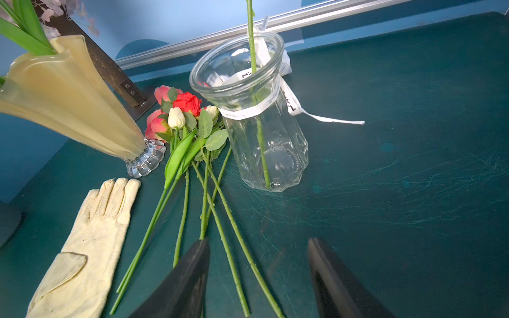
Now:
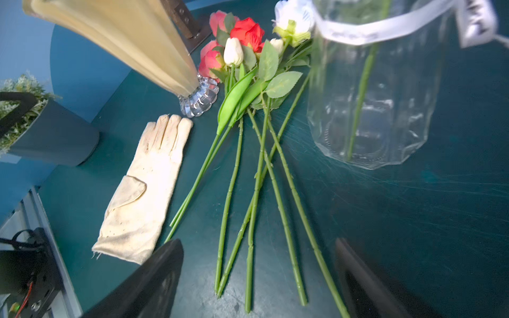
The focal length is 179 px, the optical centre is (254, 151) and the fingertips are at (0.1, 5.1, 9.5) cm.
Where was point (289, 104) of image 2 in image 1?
[225, 153]
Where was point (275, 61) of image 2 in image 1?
[210, 123]
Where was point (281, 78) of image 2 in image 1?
[216, 134]
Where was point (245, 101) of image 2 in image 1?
[189, 156]
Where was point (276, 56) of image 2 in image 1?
[210, 119]
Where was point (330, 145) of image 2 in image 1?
[254, 180]
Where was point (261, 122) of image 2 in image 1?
[203, 171]
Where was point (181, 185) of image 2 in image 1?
[129, 245]
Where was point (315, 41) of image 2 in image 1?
[222, 115]
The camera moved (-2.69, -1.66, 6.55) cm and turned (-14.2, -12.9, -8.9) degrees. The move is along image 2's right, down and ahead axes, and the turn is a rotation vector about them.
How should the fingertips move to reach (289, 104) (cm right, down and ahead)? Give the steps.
Match in image 1: (225, 153)
Lens distortion: small
Corrected for the turn = (225, 153) rotated by (14.2, 12.9, 8.9) degrees = (269, 107)
Shift in x = 269 - 289 = -20 px
Pixels from centre = 269 - 254 = 15 px
Depth = (focal length * move right - pixels from centre * move ahead) / shift = (179 * (-2.69) - 15 * 6.55) / (-20) = (-481.51 - 98.25) / (-20) = -579.76 / (-20) = 29.0 cm
Right of the camera ~ 5.7 cm
Down from the camera ~ -7.1 cm
Offset = (right, down, depth) - fingertips = (5.7, -7.1, 29.0) - (0.1, 5.1, 9.5) = (5.6, -12.2, 19.5) cm
If I closed now, would that point be between the fingertips? no
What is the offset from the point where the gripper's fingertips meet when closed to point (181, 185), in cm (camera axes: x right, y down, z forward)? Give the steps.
Match in image 1: (129, 245)
Lens distortion: small, but non-square pixels can throw off triangulation
Depth by eye ~ 29.8 cm
Right of the camera ~ -12.1 cm
Down from the camera ~ 5.2 cm
Offset = (right, down, depth) - fingertips = (-12.1, 5.2, 29.8) - (0.1, 5.1, 9.5) = (-12.2, 0.1, 20.3) cm
If I closed now, would that point be between the fingertips? no
